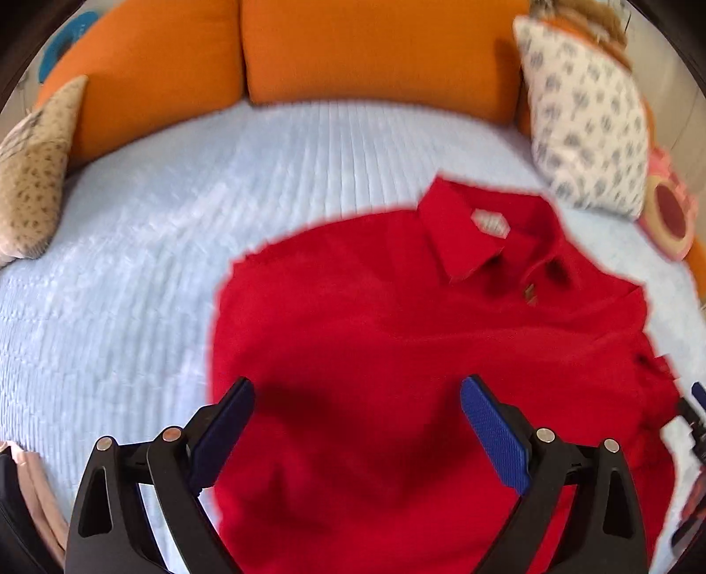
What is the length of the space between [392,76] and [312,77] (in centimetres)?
14.9

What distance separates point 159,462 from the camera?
0.049 metres

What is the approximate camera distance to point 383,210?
25.9 cm

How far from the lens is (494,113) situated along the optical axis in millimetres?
435

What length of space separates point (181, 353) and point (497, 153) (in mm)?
569

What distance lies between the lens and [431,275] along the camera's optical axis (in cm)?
21.7

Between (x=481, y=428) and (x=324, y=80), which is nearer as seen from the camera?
(x=481, y=428)

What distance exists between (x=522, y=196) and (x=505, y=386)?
255mm

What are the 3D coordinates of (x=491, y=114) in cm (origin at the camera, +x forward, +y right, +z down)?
(43.7, 29.9, -42.1)

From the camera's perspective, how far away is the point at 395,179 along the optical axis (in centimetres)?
31.6

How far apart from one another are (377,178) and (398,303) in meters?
0.200

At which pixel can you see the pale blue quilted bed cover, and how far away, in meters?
(133, 265), 0.218 meters

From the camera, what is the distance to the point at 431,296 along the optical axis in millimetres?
202

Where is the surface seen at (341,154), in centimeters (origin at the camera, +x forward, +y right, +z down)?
(33.7, -2.0, -20.7)

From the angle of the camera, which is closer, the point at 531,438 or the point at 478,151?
the point at 531,438

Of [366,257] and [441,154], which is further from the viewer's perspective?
[441,154]

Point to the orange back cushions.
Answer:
[353, 49]

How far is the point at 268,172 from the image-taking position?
0.999 ft

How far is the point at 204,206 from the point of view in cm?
26.7
